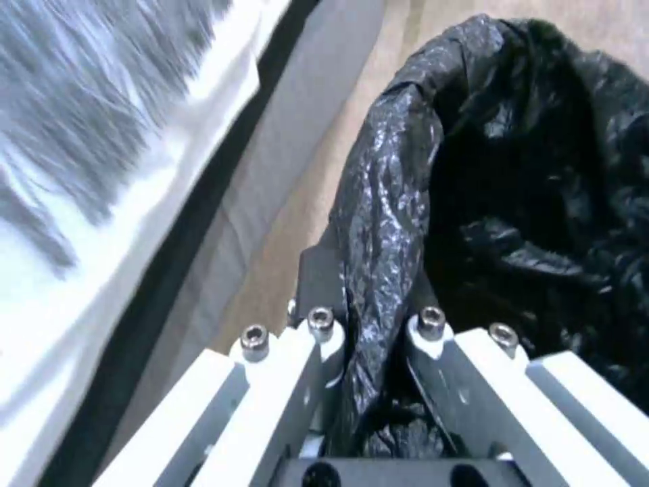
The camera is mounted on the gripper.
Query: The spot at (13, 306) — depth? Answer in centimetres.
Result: About 18.5 centimetres
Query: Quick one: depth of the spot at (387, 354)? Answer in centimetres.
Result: About 9.1 centimetres
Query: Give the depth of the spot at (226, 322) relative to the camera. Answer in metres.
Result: About 0.592 metres
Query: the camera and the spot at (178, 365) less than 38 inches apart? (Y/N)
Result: Y
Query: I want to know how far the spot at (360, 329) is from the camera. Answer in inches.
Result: About 3.7 inches
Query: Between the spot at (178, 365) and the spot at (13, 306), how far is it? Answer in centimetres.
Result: About 34.9 centimetres
